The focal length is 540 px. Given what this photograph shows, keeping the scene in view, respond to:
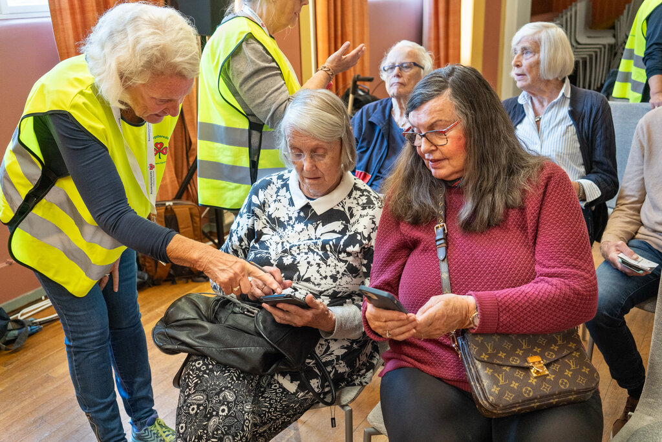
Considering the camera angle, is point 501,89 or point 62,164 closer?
point 62,164

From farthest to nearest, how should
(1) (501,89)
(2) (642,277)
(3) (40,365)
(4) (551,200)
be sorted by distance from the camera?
(1) (501,89) → (3) (40,365) → (2) (642,277) → (4) (551,200)

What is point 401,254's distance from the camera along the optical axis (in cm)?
156

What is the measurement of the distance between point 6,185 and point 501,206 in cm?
137

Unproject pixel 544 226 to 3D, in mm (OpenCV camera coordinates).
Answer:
(545, 15, 1387)

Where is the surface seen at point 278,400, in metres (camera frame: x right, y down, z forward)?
(-0.15, 0.50, 1.52)

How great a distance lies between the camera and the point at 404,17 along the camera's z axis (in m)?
5.41

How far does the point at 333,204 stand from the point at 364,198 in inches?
3.8

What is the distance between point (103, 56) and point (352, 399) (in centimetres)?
116

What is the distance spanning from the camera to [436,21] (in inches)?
215

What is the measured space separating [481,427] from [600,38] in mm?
6601

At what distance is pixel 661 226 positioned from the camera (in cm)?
198

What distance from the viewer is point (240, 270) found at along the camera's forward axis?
1412 mm

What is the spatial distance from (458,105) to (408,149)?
0.21 metres

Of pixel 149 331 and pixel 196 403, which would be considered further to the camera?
pixel 149 331

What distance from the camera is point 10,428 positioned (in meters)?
2.15

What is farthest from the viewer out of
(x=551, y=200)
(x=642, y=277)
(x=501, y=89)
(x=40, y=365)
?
(x=501, y=89)

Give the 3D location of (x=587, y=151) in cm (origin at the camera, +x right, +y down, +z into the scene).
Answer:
(115, -31, 243)

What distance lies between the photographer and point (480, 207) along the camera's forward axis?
1455mm

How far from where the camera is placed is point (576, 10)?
260 inches

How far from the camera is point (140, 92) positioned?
143 centimetres

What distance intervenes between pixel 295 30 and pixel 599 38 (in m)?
4.48

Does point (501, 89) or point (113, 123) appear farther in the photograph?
point (501, 89)
